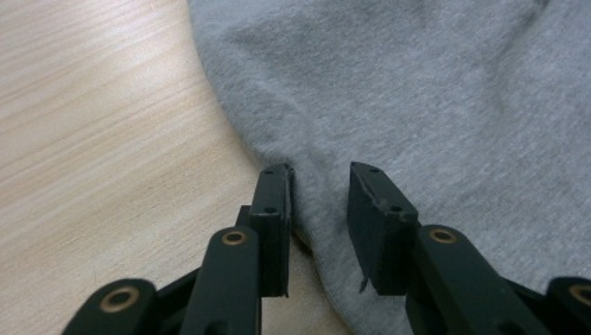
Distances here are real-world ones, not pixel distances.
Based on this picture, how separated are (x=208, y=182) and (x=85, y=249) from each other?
0.165 feet

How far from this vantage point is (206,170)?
12.5 cm

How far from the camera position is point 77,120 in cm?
13.9

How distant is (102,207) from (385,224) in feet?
0.357

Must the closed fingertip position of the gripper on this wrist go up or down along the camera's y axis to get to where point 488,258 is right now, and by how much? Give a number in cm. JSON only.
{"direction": "down", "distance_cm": 2.0}

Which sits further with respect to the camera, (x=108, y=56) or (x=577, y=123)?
(x=108, y=56)

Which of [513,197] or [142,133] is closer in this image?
[513,197]

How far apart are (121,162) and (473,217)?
0.135m

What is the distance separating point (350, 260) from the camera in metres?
0.090

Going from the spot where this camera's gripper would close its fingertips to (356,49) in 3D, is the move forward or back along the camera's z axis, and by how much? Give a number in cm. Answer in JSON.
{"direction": "forward", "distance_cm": 2.9}

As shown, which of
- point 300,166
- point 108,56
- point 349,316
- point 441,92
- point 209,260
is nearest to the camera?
point 209,260

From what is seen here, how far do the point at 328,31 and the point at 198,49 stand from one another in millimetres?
63

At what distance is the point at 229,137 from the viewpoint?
12.5 centimetres

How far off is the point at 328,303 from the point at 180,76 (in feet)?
0.409

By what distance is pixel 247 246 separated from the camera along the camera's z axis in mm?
65

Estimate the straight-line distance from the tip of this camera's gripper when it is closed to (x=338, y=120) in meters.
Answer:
0.027

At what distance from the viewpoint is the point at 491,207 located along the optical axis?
9.6 centimetres

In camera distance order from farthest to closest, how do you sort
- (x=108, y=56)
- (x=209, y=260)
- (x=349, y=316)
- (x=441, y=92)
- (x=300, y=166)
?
(x=108, y=56)
(x=441, y=92)
(x=300, y=166)
(x=349, y=316)
(x=209, y=260)

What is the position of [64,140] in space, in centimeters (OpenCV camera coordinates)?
(-10.4, -1.2, 13.5)

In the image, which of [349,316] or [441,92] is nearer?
[349,316]

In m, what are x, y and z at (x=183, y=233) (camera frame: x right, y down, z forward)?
(-0.042, 0.025, 0.113)

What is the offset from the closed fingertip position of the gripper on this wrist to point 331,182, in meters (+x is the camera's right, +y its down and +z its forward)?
(0.002, -0.003, -0.011)

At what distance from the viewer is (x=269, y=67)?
136mm

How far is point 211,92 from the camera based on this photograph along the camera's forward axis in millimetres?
140

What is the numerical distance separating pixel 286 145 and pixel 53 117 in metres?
0.117

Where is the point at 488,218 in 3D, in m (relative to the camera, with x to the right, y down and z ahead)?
(0.061, 0.016, 0.095)

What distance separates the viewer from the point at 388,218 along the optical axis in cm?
7.0
